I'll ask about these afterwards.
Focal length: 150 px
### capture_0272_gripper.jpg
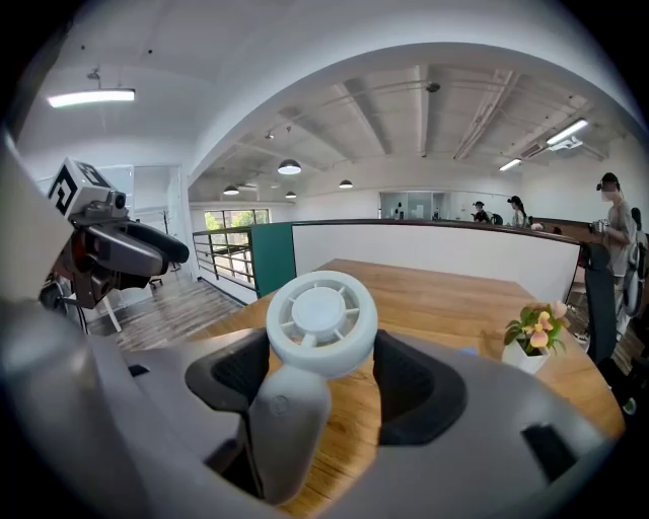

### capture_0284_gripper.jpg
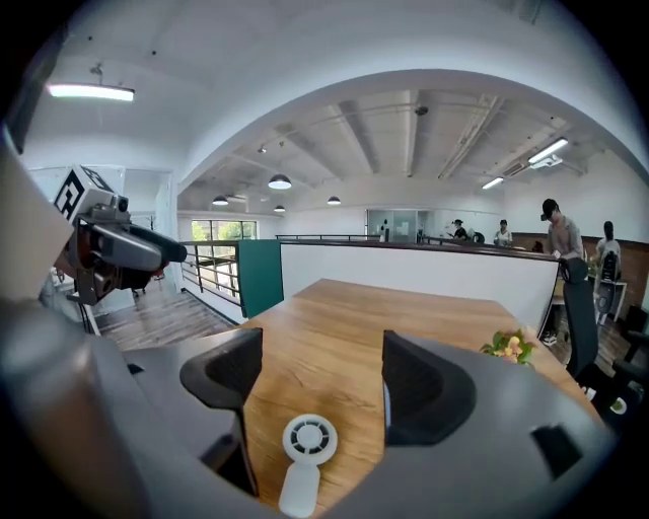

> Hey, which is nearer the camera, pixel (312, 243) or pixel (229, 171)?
Going with pixel (312, 243).
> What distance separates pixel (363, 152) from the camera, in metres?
That's 4.20 m.
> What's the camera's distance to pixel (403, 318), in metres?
I'd estimate 0.49 m.
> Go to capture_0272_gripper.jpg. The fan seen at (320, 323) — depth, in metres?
I'd say 0.08 m.
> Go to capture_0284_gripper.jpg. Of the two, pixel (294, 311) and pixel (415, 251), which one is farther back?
Pixel (415, 251) is deeper.
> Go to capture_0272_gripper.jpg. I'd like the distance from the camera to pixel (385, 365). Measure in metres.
0.07 m, roughly.
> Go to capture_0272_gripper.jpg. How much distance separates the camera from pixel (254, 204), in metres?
5.92 m, roughly.
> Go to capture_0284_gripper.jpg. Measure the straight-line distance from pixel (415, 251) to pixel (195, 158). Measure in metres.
The distance is about 3.26 m.
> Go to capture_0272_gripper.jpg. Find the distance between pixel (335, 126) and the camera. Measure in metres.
Its depth is about 3.62 m.
